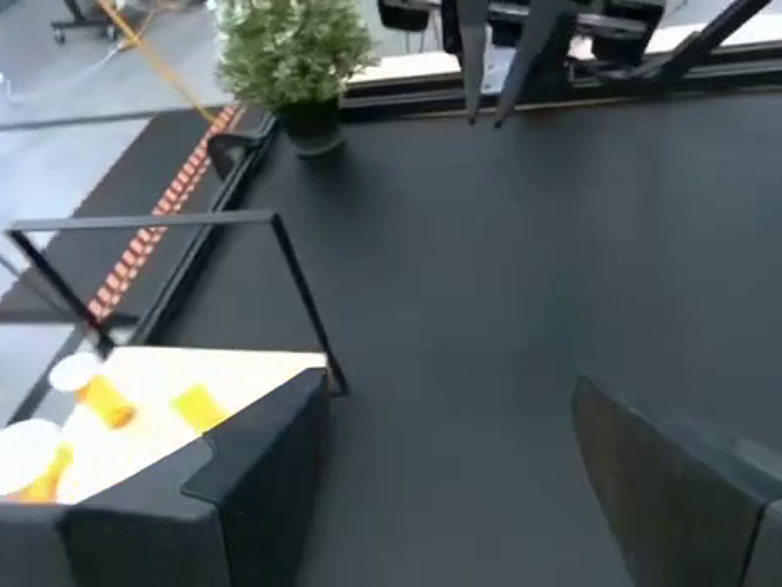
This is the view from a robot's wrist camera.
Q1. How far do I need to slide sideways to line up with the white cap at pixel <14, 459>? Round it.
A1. 24 cm to the left

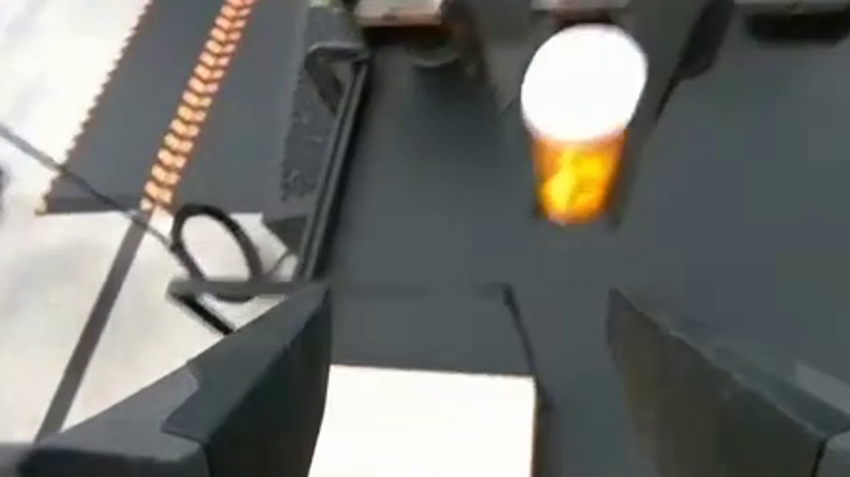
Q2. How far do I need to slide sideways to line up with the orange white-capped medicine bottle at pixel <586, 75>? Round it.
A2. 3 cm to the right

